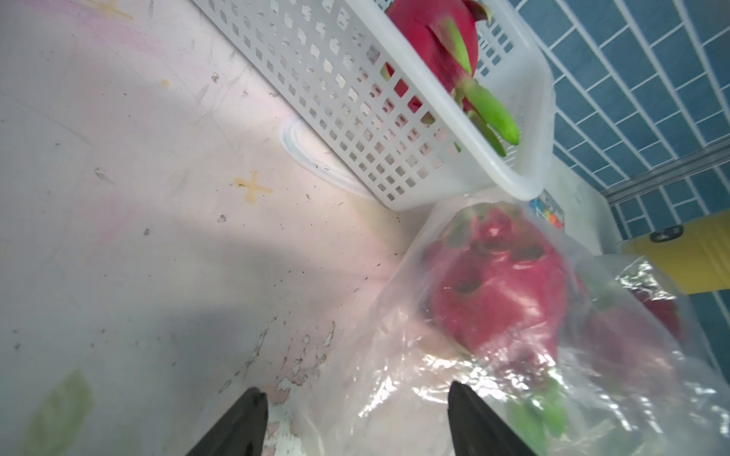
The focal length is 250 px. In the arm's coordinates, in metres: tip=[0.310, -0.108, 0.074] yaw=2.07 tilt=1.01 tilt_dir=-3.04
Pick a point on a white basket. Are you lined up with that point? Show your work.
White basket: pixel (320, 46)
Where the gripper would land if it went straight down: (295, 382)
Gap right in the image ~ -0.025 m (as if seen from straight overhead; perspective puts the point's pixel right of the landing spot)
Gap up in the image ~ 0.178 m
Image right, in the arm's axes = (cos(yaw), sin(yaw)) = (cos(2.07), sin(2.07)) = (-0.479, 0.878)
Image up, in the arm's axes = (-sin(yaw), cos(yaw)) = (-0.878, -0.479)
Move = gap right * image right + gap up * image up = -0.025 * (-0.479, 0.878) + 0.178 * (-0.878, -0.479) = (-0.144, -0.107) m
Goal = tip + move = (0.310, -0.108) + (-0.144, -0.107) = (0.166, -0.215) m
Distance to move = sqrt((-0.144)**2 + (-0.107)**2) = 0.179 m
Lined up (within 0.02 m)? 0.179 >= 0.02, so no
